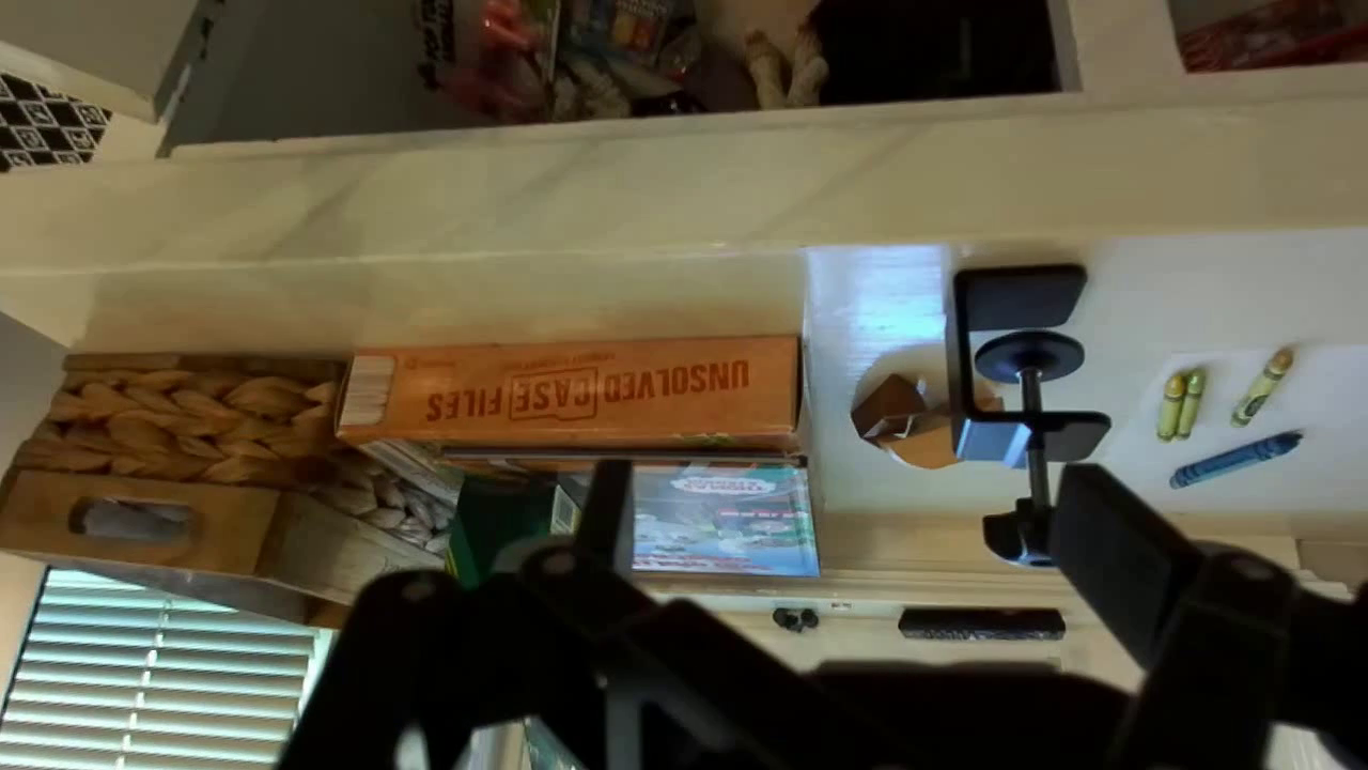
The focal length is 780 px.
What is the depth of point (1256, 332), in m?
0.36
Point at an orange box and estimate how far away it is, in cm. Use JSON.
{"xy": [587, 396], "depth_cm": 40.3}
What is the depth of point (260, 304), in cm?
40.0
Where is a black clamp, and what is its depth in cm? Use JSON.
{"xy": [1014, 299], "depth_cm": 33.2}
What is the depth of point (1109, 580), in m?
0.14
